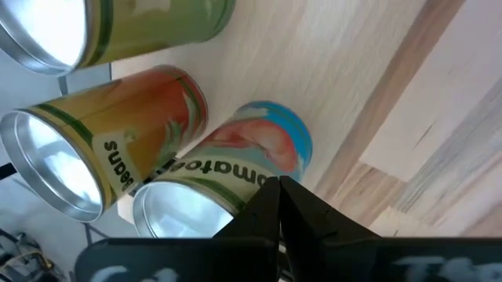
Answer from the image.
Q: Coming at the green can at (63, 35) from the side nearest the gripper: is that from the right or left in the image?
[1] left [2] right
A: [2]
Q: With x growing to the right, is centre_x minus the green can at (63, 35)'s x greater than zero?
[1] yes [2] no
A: [1]
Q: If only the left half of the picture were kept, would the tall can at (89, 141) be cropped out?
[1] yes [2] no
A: [2]
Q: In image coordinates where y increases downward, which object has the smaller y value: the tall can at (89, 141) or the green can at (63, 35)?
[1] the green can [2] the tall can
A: [1]
